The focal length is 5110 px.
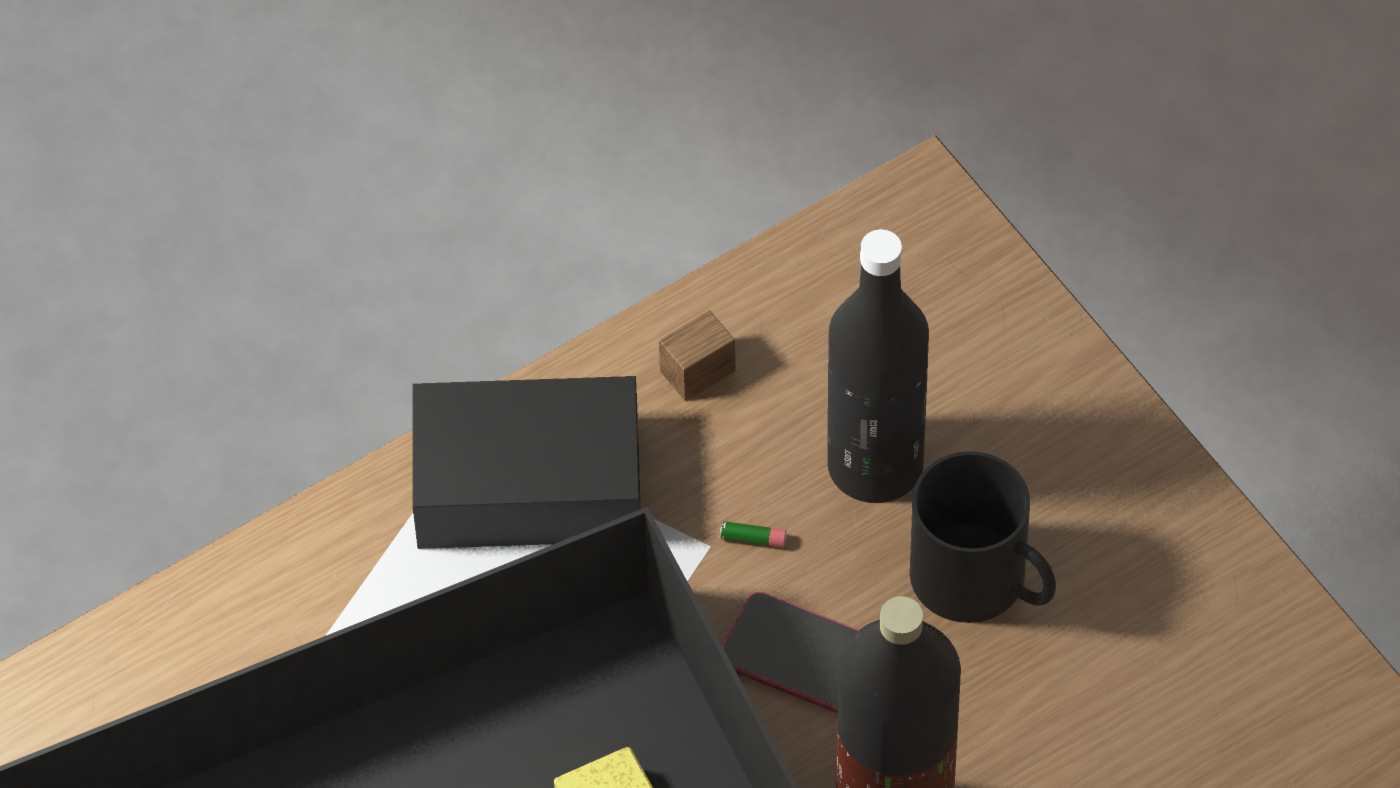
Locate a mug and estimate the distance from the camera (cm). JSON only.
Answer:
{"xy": [973, 539], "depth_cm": 398.3}

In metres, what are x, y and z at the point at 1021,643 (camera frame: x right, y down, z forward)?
(0.248, 0.192, 3.937)

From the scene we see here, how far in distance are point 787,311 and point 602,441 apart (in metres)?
0.226

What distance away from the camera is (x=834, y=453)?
3980 mm

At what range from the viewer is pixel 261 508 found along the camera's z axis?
188.37 inches

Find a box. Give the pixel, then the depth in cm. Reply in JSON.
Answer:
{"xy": [522, 459], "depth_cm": 395.9}

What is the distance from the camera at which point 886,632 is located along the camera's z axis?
3592 millimetres

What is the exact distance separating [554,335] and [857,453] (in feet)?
3.196

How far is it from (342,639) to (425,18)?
139.0cm

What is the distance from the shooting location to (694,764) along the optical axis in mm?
3880

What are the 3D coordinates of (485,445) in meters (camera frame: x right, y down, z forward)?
(-0.166, 0.040, 3.966)

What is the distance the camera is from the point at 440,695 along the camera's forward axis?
3916 mm

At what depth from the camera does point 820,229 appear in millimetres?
4148

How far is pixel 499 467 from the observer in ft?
12.976

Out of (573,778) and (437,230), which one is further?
(437,230)

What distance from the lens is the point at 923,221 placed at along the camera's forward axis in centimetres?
415.1

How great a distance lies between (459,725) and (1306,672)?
650mm

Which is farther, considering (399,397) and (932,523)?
(399,397)
